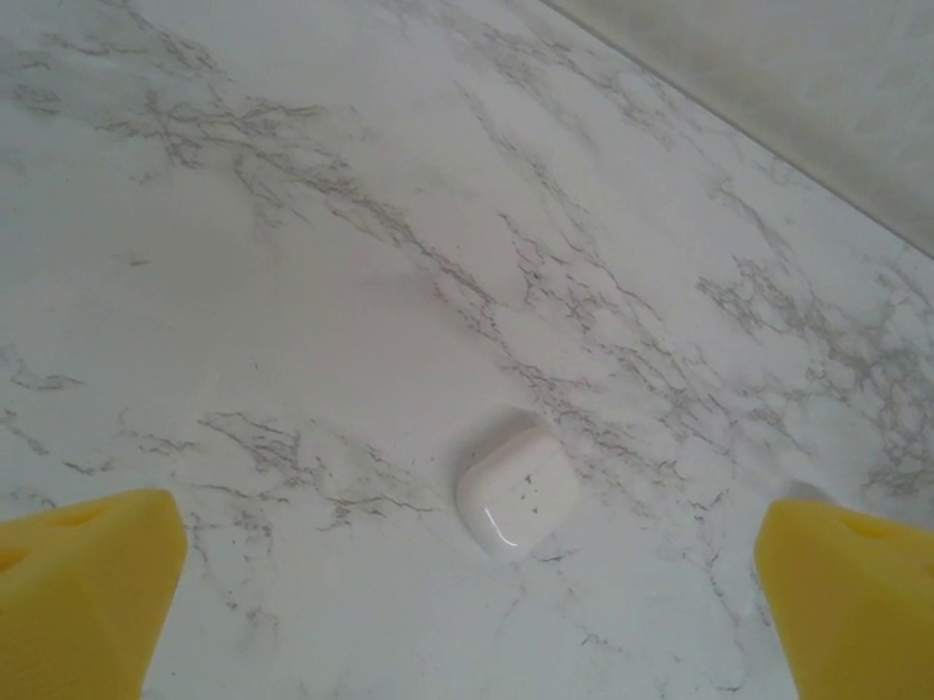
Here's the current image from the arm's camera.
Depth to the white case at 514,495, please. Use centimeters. 24.4 centimeters
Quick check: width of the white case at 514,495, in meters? 0.055 meters
